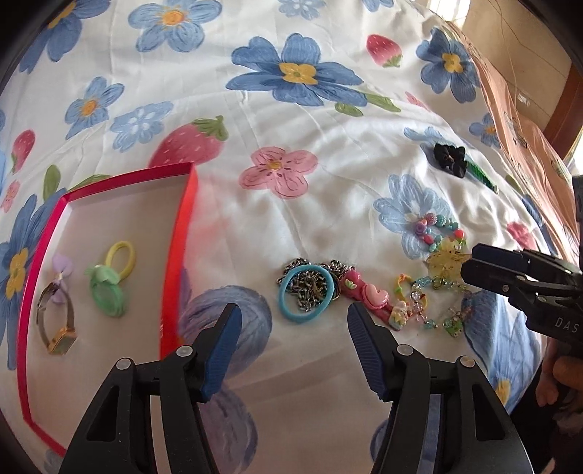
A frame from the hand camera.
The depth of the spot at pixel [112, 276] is 130 mm.
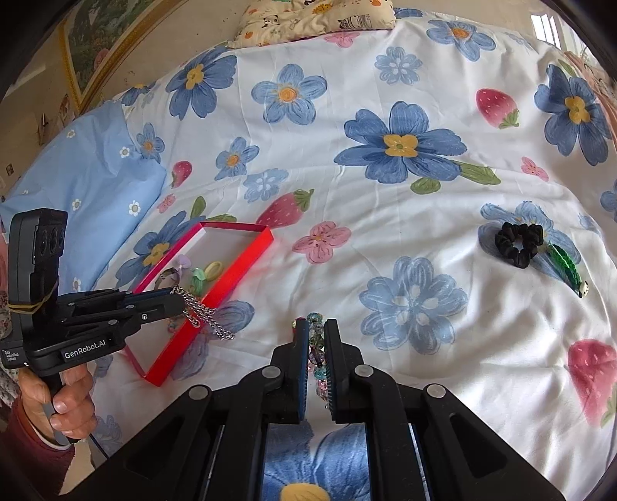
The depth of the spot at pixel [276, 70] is 432 mm.
